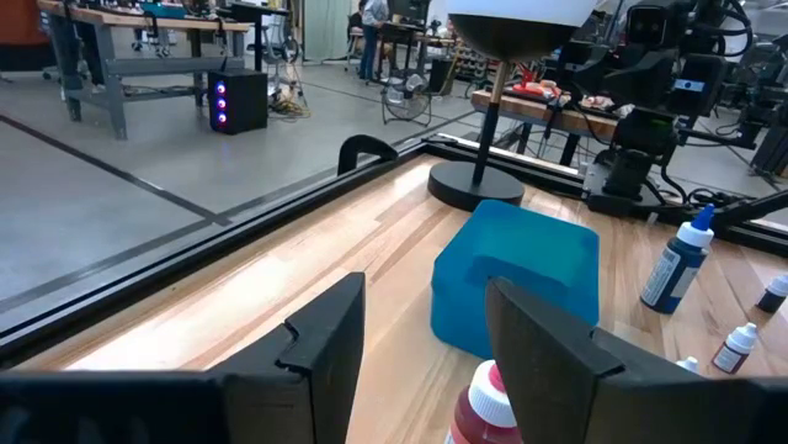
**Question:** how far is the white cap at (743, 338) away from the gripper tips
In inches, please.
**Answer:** 14.7 inches

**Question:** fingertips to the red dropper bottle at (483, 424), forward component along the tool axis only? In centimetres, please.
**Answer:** 4.0 centimetres

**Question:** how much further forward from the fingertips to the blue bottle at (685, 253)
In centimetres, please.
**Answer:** 25.9 centimetres

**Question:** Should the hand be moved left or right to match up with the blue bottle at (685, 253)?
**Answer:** right

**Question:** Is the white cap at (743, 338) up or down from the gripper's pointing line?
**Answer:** down

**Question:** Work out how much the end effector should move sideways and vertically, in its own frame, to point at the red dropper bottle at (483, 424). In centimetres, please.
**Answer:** right 2.8 centimetres, then down 8.9 centimetres

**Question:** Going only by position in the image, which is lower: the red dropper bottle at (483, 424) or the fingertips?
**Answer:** the red dropper bottle at (483, 424)

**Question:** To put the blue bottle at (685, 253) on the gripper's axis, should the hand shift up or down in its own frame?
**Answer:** down

